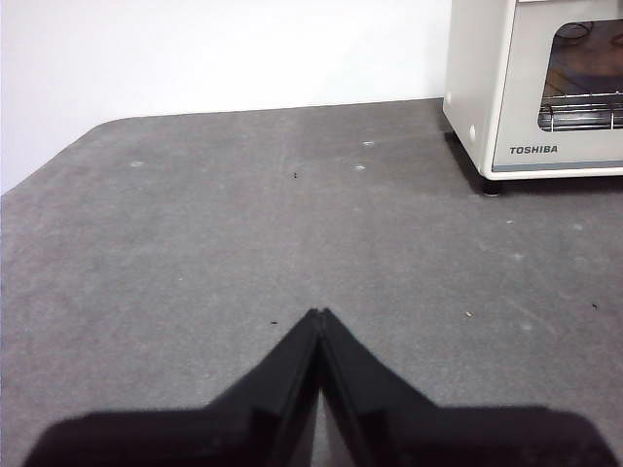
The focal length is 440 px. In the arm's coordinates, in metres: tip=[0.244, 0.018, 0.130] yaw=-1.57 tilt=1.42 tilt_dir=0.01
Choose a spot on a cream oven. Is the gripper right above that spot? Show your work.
Cream oven: at (532, 102)
Where the gripper would land: below the image
Gap right in the image ≈ 0.177 m
Gap up in the image ≈ 0.285 m
Image right, in the arm's axes = (cos(yaw), sin(yaw)) = (cos(-1.57), sin(-1.57)) = (0.001, -1.000)
Image up, in the arm's axes = (-sin(yaw), cos(yaw)) = (1.000, 0.001)
Move = gap right · image right + gap up · image up = 0.177 · (0.001, -1.000) + 0.285 · (1.000, 0.001) = (0.285, -0.177) m
Goal = tip + move = (0.244, 0.018) + (0.285, -0.177) = (0.529, -0.159) m
Distance to move = √(0.285² + (-0.177)²) = 0.335 m
Lined up (within 0.02 m)? 0.335 ≥ 0.02, so no
